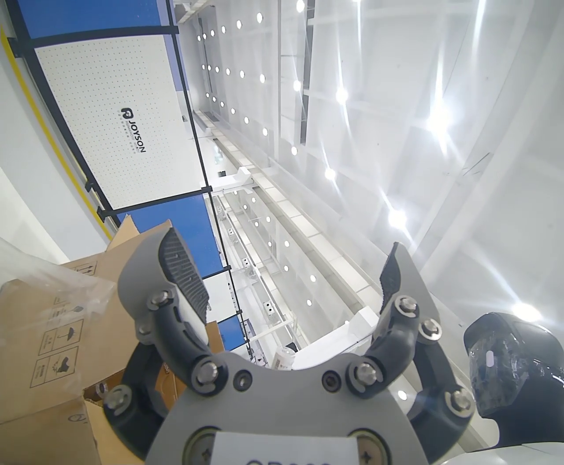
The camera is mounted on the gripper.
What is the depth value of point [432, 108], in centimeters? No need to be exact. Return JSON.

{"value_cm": 468}

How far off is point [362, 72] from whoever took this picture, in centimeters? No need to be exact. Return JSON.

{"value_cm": 575}

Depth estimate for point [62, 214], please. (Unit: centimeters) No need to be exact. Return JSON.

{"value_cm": 150}

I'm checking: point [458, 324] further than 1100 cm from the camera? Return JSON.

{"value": false}

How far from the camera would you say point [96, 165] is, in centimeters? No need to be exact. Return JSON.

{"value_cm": 192}

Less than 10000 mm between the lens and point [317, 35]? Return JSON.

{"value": true}

